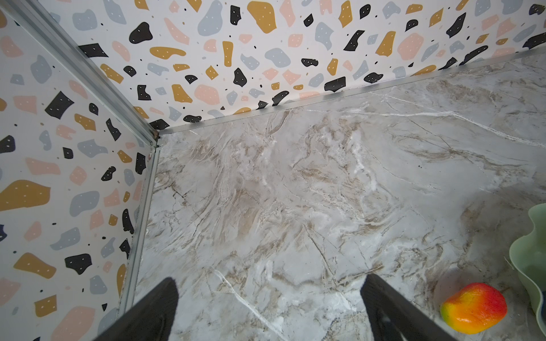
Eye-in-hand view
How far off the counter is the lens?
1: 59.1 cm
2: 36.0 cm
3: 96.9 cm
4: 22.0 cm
2
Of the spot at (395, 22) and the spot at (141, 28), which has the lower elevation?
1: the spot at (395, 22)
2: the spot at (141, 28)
1
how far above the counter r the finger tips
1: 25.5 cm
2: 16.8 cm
1
